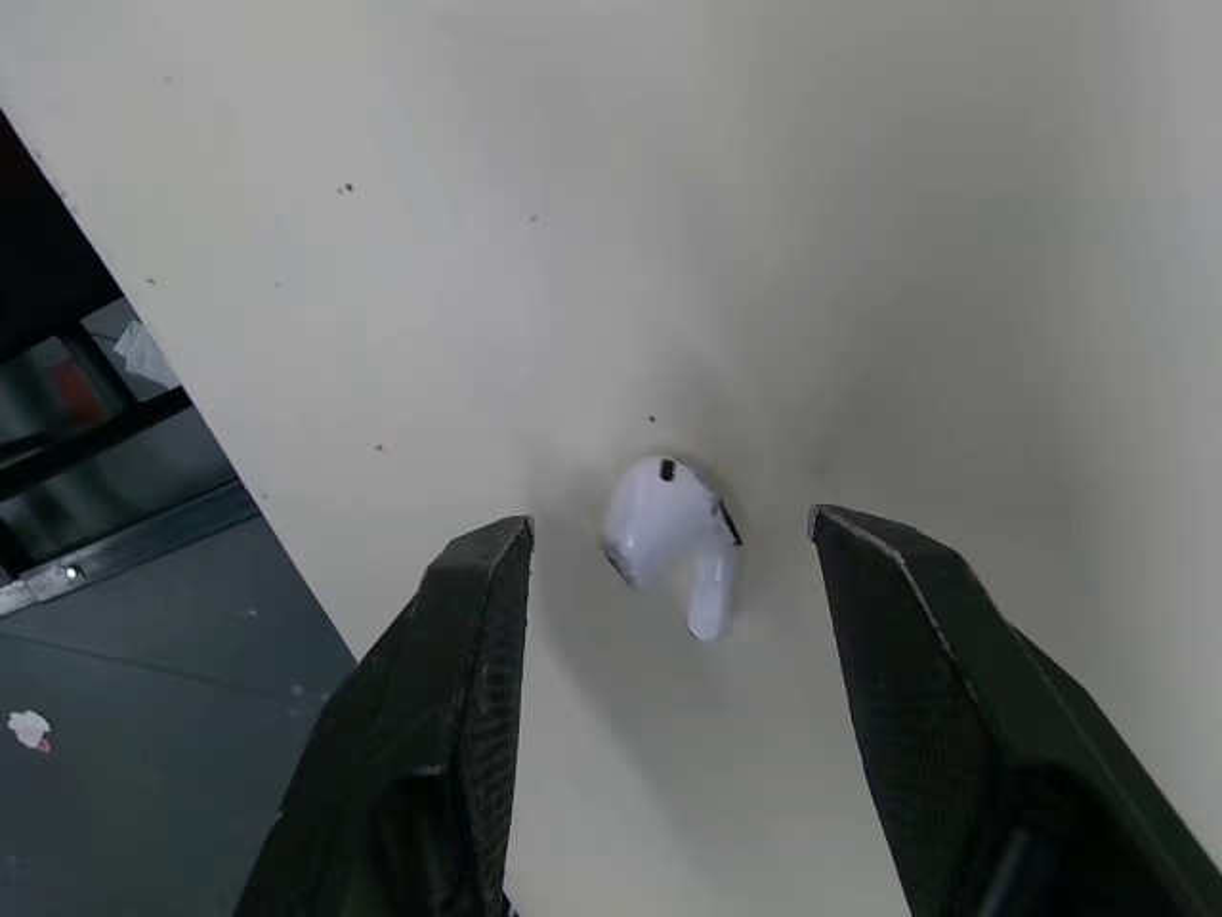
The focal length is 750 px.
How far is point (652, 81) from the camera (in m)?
0.09
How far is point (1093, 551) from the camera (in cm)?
10.7
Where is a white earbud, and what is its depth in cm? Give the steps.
Pixel: (669, 516)
Endpoints: (614, 489), (733, 583)
Size in the image = √((733 − 614)² + (583 − 489)²) = 152 px
Actual size ≈ 2.2 cm
Depth = focal length × actual size / size in the image = 750 × 2.2 / 152 = 10.9 cm
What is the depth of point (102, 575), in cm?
87.4
